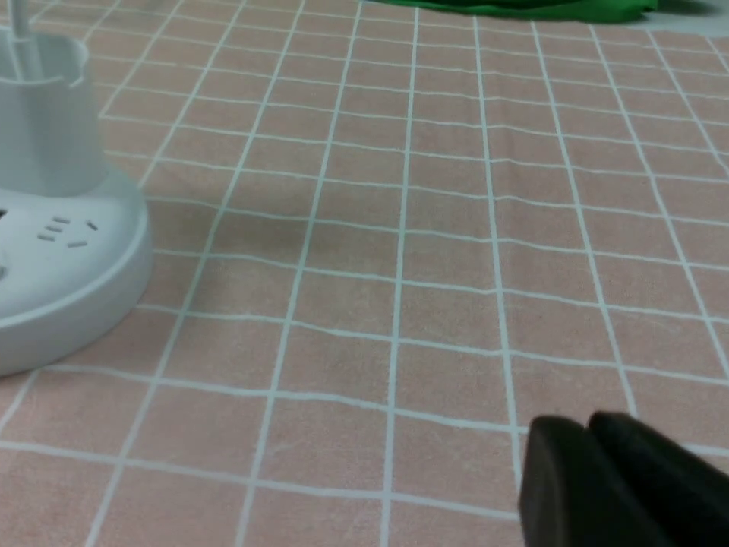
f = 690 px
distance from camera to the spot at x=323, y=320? 0.312 metres
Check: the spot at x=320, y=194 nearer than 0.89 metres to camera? yes
